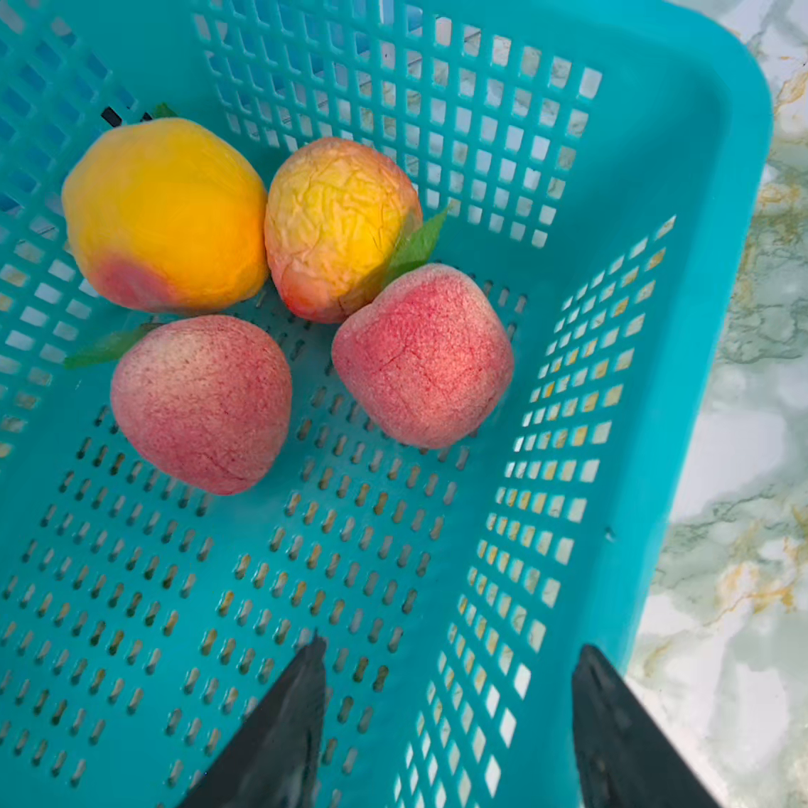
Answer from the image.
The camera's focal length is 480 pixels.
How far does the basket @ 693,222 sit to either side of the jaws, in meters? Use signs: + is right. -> +0.071
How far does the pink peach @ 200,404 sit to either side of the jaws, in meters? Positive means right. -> -0.087
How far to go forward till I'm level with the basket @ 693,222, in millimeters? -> 79
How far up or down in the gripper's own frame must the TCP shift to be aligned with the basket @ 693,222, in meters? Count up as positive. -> +0.069
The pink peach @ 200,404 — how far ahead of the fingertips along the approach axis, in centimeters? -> 9.2
